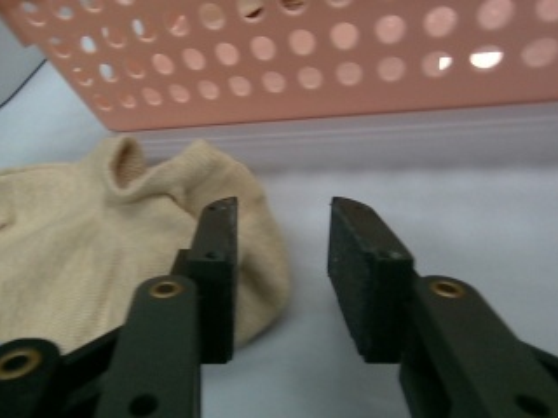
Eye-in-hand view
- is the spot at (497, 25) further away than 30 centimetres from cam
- nope
